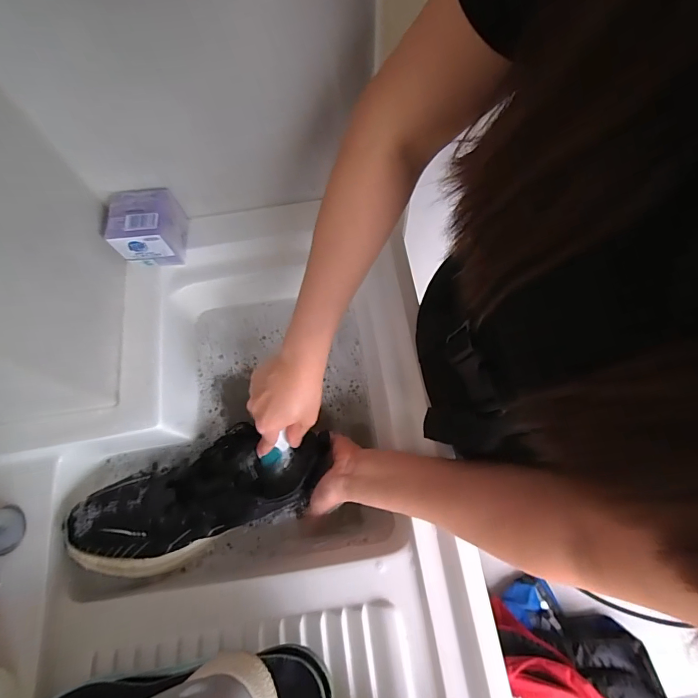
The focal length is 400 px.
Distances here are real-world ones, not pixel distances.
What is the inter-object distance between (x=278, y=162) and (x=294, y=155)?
0.073ft

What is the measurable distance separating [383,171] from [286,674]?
43.6 cm

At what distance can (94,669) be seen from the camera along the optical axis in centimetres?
40.9

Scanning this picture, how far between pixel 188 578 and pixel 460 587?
0.376m

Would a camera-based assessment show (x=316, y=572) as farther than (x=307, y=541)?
No

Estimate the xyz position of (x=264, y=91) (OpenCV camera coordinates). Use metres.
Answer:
(-0.091, -0.276, 0.434)

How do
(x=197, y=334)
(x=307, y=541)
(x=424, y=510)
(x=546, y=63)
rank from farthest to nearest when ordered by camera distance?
(x=197, y=334) → (x=307, y=541) → (x=424, y=510) → (x=546, y=63)

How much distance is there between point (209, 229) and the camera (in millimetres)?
556

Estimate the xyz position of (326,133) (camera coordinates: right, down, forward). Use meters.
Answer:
(-0.027, -0.256, 0.480)

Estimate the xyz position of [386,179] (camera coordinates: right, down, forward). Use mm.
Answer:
(31, -137, 328)

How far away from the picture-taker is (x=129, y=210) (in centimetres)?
48.9

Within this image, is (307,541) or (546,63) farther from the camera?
(307,541)

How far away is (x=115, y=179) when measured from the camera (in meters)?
0.480

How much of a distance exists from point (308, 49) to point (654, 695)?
150.3 cm

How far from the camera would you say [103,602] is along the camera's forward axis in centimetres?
44.2

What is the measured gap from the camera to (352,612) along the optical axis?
0.423 metres

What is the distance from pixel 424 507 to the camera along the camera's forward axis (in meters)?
0.393

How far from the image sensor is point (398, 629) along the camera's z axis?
1.354ft

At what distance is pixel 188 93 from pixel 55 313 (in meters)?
0.301

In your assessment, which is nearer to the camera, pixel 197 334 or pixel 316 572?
pixel 316 572

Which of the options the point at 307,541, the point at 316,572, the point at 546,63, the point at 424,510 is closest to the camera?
the point at 546,63

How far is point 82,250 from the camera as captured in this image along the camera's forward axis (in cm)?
49.8

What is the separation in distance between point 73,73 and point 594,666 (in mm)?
1514
